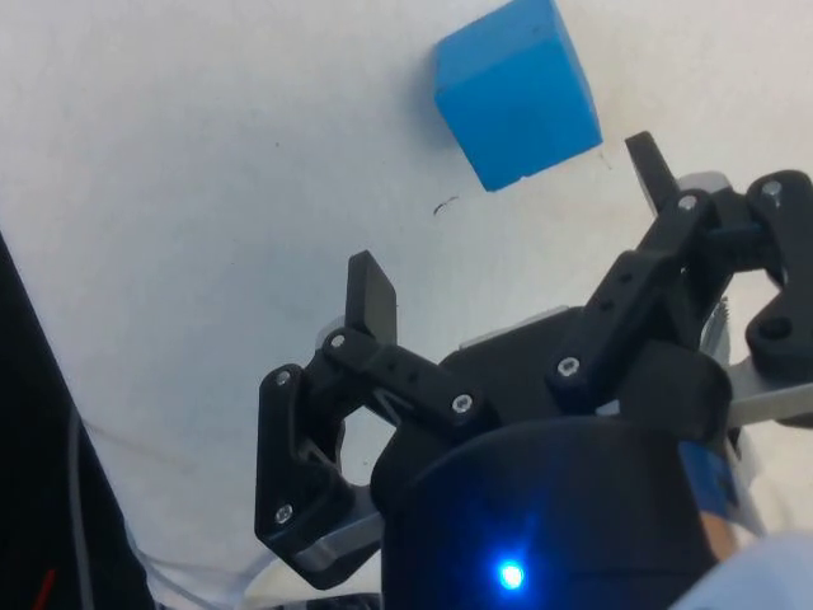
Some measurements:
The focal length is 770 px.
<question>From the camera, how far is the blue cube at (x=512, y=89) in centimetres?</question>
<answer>28.5 centimeters</answer>
